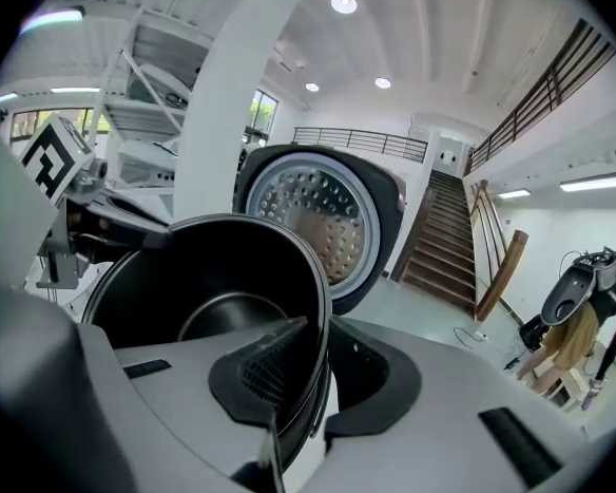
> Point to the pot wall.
[216, 287]
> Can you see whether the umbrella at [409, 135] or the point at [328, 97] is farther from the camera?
not in the image
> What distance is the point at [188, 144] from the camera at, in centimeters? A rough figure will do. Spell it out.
fifty-two centimetres
